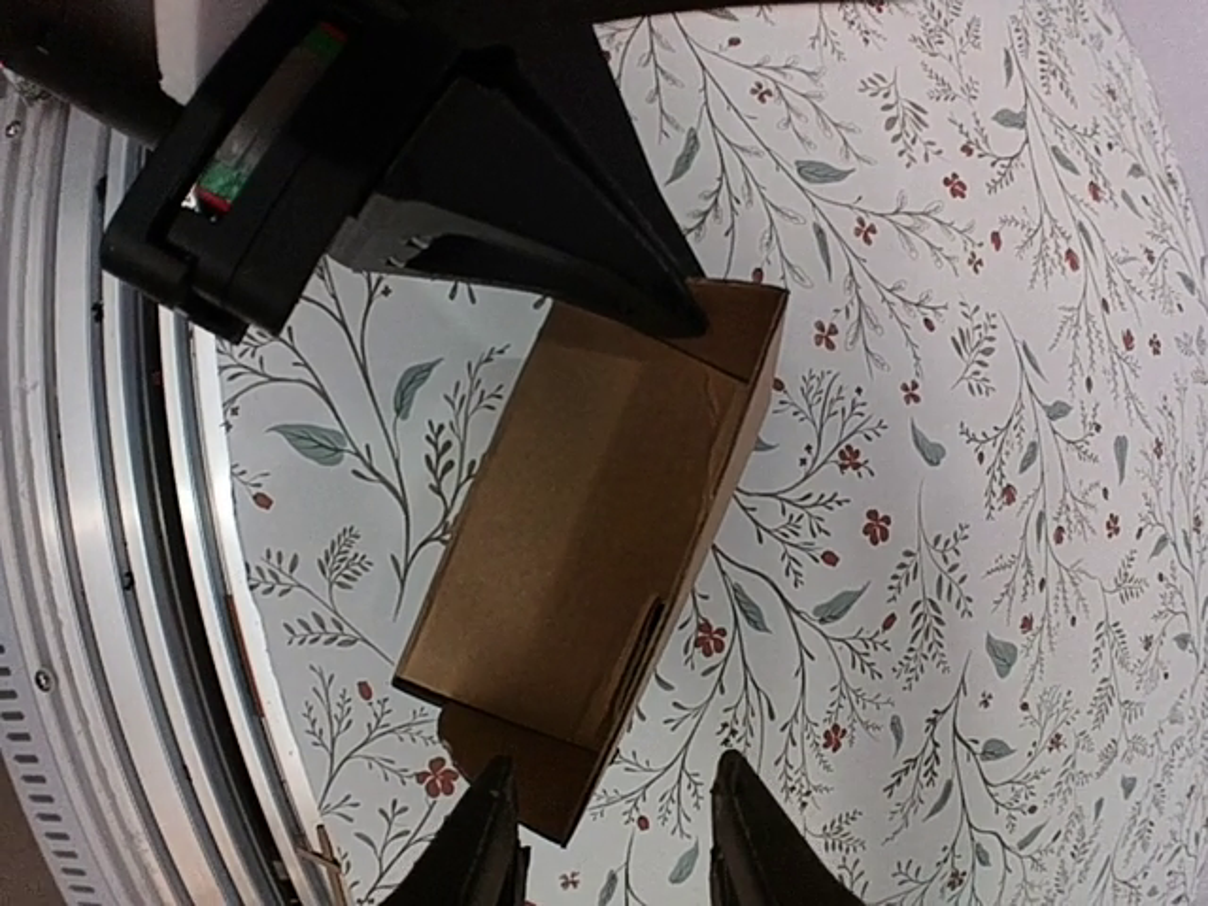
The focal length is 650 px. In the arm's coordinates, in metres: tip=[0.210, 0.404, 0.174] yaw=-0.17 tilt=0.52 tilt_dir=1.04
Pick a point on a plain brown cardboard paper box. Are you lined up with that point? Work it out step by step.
Plain brown cardboard paper box: pixel (614, 461)
Spot straight below the gripper: (564, 675)
Offset right in the picture ≈ 0.014 m
Offset up in the picture ≈ 0.053 m
Picture right, in the arm's axes = (cos(yaw), sin(yaw)) = (cos(-0.17), sin(-0.17)) = (0.986, -0.169)
Picture up, in the arm's axes = (-sin(yaw), cos(yaw)) = (0.169, 0.986)
Move = offset right * picture right + offset up * picture up = 0.014 * (0.986, -0.169) + 0.053 * (0.169, 0.986) = (0.023, 0.050) m
Target = tip + move = (0.210, 0.404) + (0.023, 0.050) = (0.233, 0.454) m
Length of the move = sqrt(0.023^2 + 0.050^2) = 0.055 m
Lined up (within 0.02 m)? 0.055 >= 0.02, so no
